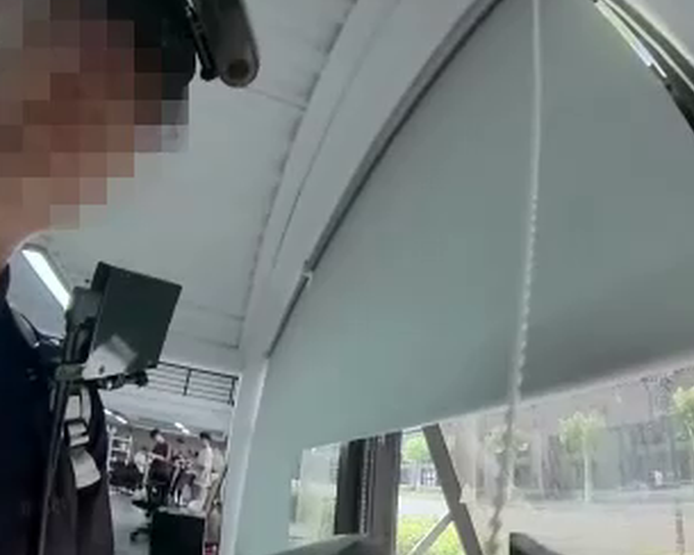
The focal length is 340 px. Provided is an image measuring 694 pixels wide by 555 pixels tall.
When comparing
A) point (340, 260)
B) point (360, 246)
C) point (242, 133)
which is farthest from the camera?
point (242, 133)

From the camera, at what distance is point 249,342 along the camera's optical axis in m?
3.770

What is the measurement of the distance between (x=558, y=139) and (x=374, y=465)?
781mm

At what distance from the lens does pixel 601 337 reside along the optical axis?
10.85 inches

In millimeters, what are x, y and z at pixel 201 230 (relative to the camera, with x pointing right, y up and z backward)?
(-1010, 343, -2504)

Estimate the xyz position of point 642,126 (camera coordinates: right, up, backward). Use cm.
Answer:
(31.5, 19.9, -30.3)

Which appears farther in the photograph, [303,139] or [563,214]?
[303,139]

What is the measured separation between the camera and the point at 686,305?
0.665 feet

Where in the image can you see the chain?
(529, 251)

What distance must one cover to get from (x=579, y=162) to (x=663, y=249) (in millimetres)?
187

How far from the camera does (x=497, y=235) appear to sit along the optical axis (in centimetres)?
50.7

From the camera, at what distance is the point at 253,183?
6.812ft

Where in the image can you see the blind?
(631, 226)

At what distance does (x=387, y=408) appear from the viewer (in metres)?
0.675

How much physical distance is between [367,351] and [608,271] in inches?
25.78

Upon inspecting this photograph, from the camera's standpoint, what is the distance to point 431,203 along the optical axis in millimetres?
780

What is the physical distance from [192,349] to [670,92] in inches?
184.33

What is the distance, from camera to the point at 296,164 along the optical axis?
168.4cm

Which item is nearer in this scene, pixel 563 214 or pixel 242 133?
pixel 563 214
